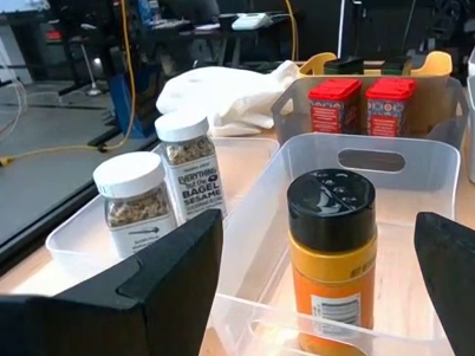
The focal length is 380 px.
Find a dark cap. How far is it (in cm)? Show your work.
Pixel: (331, 194)
Endpoints: (288, 210), (373, 210)
Apparent size = 373 − 288 = 85 px
Actual size ≈ 4.1 cm
Distance = focal length × actual size / apparent size = 380 × 4.1 / 85 = 18.3 cm
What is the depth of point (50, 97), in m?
4.203
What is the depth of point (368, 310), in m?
0.213
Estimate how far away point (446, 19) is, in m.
0.628
